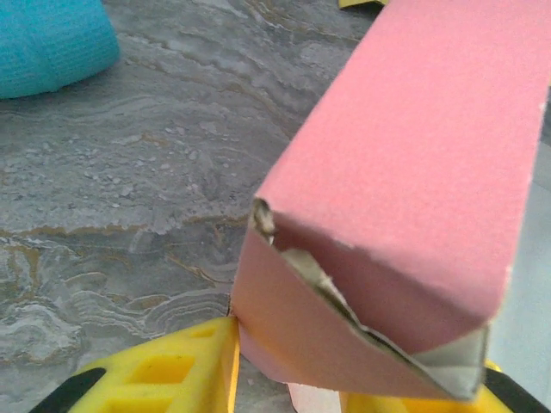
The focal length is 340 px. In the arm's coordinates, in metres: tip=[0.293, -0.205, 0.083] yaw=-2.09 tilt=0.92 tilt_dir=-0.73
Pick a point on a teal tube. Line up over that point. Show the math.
Teal tube: at (52, 44)
Spot straight below the gripper: (284, 334)
Error right in the image ~ -0.099 m
Error up in the image ~ 0.121 m
Image right, in the arm's axes = (cos(yaw), sin(yaw)) = (cos(-2.09), sin(-2.09)) = (-0.496, -0.868)
Image up, in the arm's axes = (-sin(yaw), cos(yaw)) = (0.868, -0.496)
Move = error right * image right + error up * image up = -0.099 * (-0.496, -0.868) + 0.121 * (0.868, -0.496) = (0.154, 0.026) m
New position = tip + move = (0.293, -0.205) + (0.154, 0.026) = (0.447, -0.179) m
Length of the move = sqrt(0.154**2 + 0.026**2) = 0.156 m
Lined up before moving (within 0.02 m)? 0.156 >= 0.02, so no
